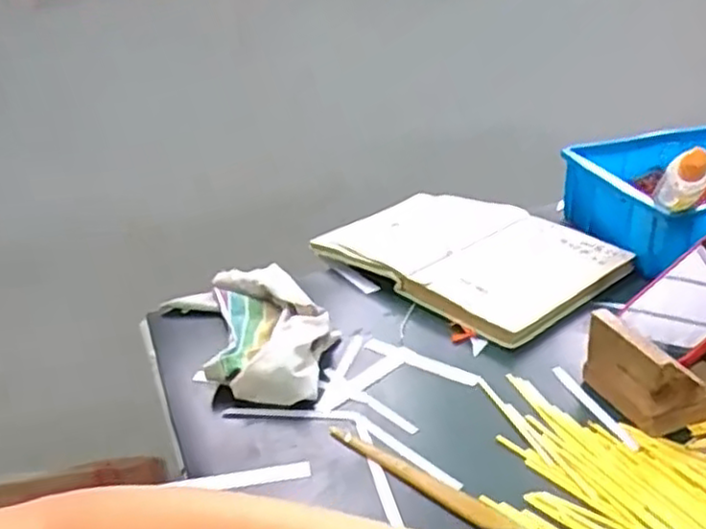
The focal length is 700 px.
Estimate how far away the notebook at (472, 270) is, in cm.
76.8
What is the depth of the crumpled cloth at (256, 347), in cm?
67.1
